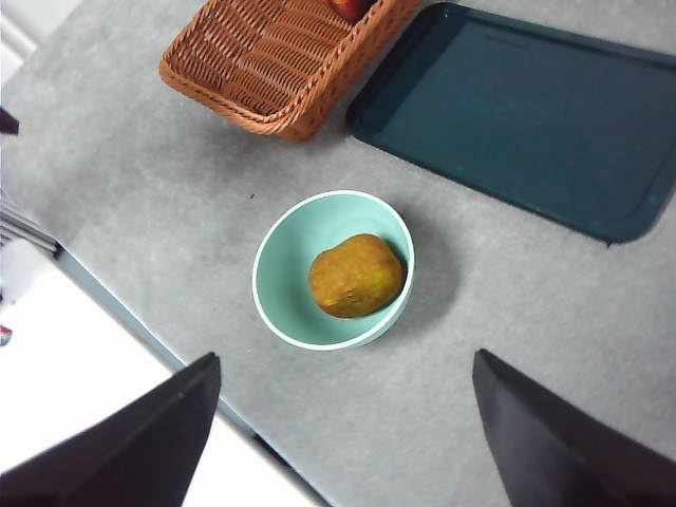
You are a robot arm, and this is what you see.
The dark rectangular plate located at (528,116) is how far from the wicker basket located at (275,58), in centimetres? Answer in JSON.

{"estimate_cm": 27.0}

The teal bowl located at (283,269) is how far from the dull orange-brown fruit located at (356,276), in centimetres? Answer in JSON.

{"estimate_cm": 6.6}

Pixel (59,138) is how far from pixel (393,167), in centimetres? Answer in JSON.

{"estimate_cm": 43.2}

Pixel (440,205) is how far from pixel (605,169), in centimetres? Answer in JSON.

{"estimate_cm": 12.0}

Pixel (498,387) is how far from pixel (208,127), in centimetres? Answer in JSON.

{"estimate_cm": 47.3}

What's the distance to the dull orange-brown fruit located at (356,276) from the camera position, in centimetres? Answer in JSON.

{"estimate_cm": 33.5}

